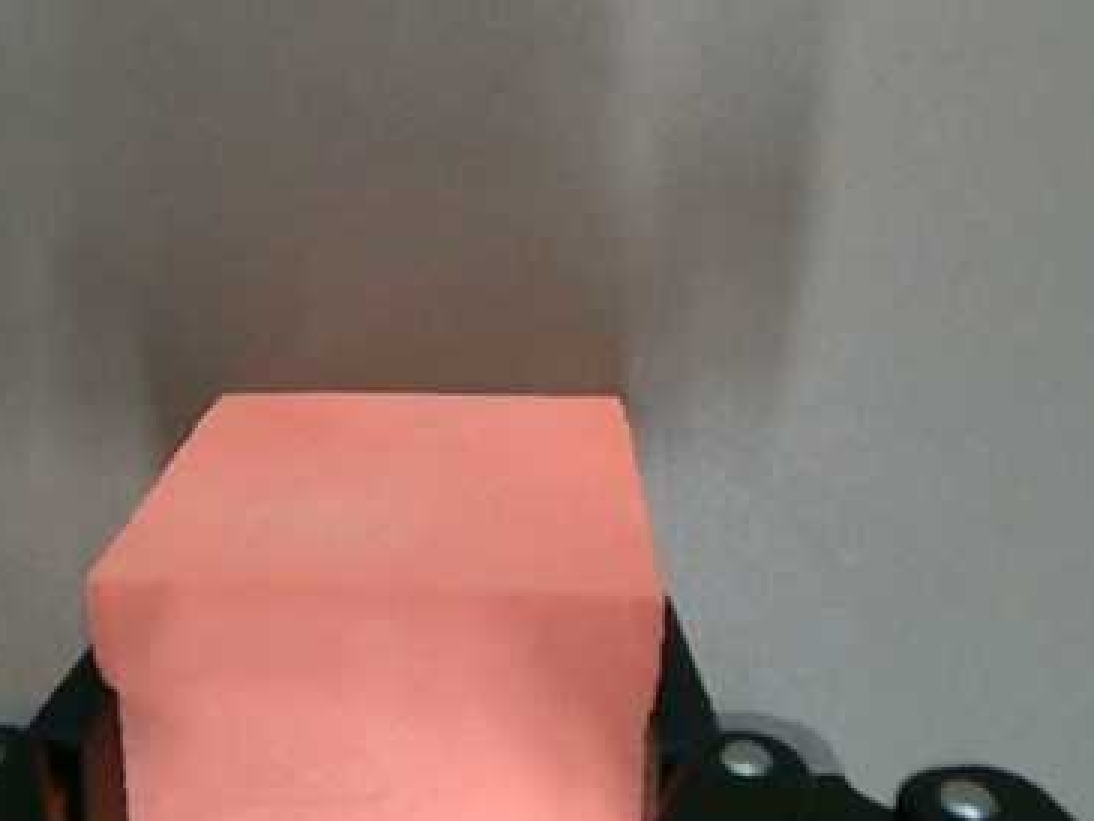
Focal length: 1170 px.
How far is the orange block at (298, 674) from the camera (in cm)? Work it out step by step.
Real span ≈ 6.0 cm
Opposite edges: (106, 674), (654, 674)
Apparent span = 654 − 106 = 548 px
Depth = focal length × real span ÷ apparent span = 1170 × 6.0 ÷ 548 = 12.8 cm
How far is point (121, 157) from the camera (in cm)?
17.2
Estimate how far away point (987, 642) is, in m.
0.184
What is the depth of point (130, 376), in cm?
17.9
